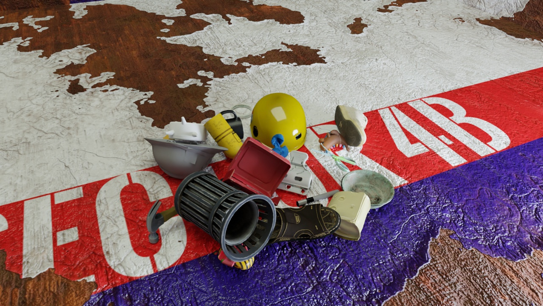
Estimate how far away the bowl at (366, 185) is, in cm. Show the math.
Edge pixels: (347, 173), (390, 201)
True size across the line of sight ≈ 15.4 cm
Size in the image = √((390 − 347)² + (201 − 173)²) = 51 px
Focal length ≈ 390 px
Distance = focal length × true size ÷ size in the image = 390 × 15.4 ÷ 51 = 117.8 cm
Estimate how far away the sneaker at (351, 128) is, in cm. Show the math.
Edge pixels: (351, 107), (351, 146)
True size across the line of sight ≈ 14.1 cm
Size in the image = 146 − 107 = 39 px
Distance = focal length × true size ÷ size in the image = 390 × 14.1 ÷ 39 = 141.0 cm
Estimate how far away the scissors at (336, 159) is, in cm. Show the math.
Edge pixels: (312, 149), (355, 165)
True size across the line of sight ≈ 14.7 cm
Size in the image = √((355 − 312)² + (165 − 149)²) = 46 px
Distance = focal length × true size ÷ size in the image = 390 × 14.7 ÷ 46 = 124.6 cm
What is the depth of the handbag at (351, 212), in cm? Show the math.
Edge pixels: (348, 191), (348, 239)
True size across the line of sight ≈ 13.4 cm
Size in the image = 239 − 191 = 48 px
Distance = focal length × true size ÷ size in the image = 390 × 13.4 ÷ 48 = 108.9 cm
